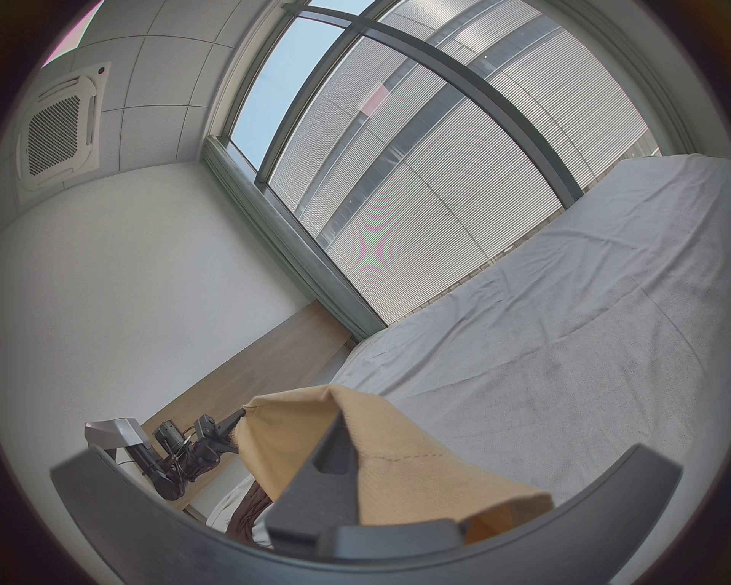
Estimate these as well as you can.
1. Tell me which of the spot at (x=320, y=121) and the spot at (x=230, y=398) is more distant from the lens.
Out of the spot at (x=320, y=121) and the spot at (x=230, y=398), the one further from the camera is the spot at (x=320, y=121).
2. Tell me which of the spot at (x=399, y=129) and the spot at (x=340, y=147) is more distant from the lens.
Out of the spot at (x=399, y=129) and the spot at (x=340, y=147), the one further from the camera is the spot at (x=340, y=147).
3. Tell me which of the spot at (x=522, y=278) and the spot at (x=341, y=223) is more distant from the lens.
Out of the spot at (x=522, y=278) and the spot at (x=341, y=223), the one further from the camera is the spot at (x=341, y=223).
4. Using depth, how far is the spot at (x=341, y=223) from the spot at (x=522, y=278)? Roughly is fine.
The vector from the spot at (x=341, y=223) to the spot at (x=522, y=278) has a length of 113 cm.
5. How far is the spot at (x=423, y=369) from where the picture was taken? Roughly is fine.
The spot at (x=423, y=369) appears at a camera distance of 57 cm.
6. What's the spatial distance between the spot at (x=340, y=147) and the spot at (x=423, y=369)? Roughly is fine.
Measured in 3D, the distance from the spot at (x=340, y=147) to the spot at (x=423, y=369) is 134 cm.
